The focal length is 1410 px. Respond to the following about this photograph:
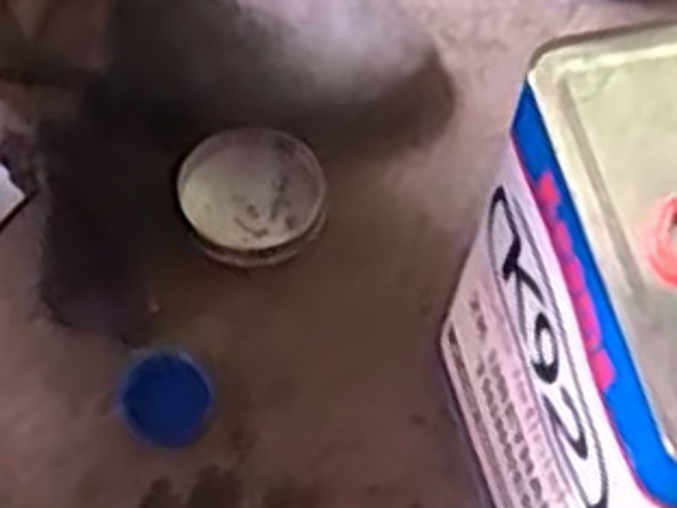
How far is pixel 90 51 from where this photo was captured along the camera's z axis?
2.295 ft

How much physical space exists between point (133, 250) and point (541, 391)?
25.9 cm

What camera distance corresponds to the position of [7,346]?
70.2cm

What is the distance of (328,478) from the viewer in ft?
2.24

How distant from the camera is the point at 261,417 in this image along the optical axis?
0.70 metres

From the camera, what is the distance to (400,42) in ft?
2.54

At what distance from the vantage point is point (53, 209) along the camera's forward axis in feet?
2.38

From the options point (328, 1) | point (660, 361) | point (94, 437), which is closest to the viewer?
point (660, 361)

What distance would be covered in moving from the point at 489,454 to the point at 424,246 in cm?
13.8

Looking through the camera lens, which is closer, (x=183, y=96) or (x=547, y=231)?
(x=547, y=231)

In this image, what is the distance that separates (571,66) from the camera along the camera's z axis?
1.653ft

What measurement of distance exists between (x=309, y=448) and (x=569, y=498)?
0.18m

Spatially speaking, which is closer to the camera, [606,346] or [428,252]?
[606,346]

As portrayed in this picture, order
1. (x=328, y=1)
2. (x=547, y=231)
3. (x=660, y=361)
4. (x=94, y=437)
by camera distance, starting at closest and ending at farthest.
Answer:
(x=660, y=361), (x=547, y=231), (x=94, y=437), (x=328, y=1)

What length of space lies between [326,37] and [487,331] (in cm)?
22.3

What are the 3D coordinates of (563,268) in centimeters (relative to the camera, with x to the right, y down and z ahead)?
(7.8, 0.5, 49.9)

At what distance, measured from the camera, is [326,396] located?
0.70 metres

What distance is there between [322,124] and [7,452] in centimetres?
23.4

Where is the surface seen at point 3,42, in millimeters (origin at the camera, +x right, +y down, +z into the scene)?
(-181, -114, 752)

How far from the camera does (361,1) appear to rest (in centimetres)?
78.7

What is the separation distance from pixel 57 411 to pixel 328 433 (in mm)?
134

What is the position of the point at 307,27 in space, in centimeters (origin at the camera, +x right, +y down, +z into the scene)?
(-1.7, -12.3, 76.1)

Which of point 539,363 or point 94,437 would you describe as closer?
point 539,363
